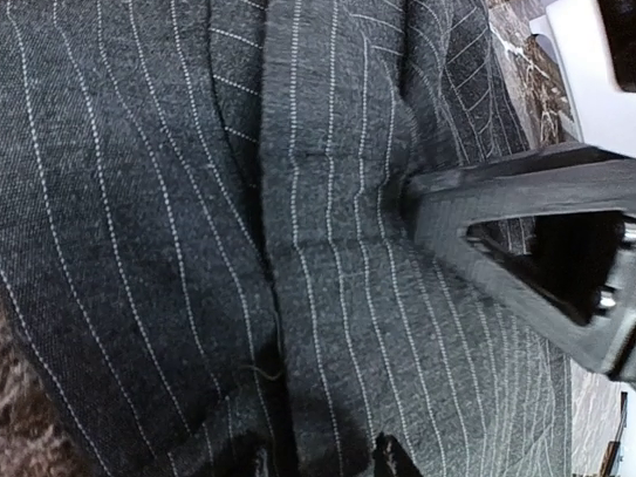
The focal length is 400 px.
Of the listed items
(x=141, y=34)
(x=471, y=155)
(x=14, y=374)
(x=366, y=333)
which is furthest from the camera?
(x=471, y=155)

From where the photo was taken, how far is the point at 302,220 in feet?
0.328

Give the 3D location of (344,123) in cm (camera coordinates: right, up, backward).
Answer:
(0.7, 3.2, -10.8)

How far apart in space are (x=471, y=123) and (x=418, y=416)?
0.422 feet

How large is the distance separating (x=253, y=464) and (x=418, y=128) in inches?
4.70

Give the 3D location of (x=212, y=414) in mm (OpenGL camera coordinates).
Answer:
(-23, -39, -81)

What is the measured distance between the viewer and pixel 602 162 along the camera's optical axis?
93 mm

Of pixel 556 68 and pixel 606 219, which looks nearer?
pixel 606 219

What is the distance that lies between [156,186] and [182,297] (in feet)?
0.080

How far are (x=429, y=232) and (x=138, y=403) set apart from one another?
8.8 cm

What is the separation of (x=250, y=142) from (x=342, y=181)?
2.7 centimetres

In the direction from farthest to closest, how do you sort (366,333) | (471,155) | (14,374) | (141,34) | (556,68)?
1. (556,68)
2. (471,155)
3. (366,333)
4. (141,34)
5. (14,374)

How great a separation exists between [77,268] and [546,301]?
122mm

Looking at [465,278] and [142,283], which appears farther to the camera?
[465,278]

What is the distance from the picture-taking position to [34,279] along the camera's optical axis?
0.066m

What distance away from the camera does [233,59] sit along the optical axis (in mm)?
94

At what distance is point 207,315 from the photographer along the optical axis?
3.33 inches

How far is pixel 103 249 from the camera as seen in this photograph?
0.074 m

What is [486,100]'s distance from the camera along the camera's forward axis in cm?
18.6

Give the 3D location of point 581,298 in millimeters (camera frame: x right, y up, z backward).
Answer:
(82, -18, -105)

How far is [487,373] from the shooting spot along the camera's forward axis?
14.3 cm

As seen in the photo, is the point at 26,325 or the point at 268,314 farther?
the point at 268,314

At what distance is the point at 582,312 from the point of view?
10.4 centimetres
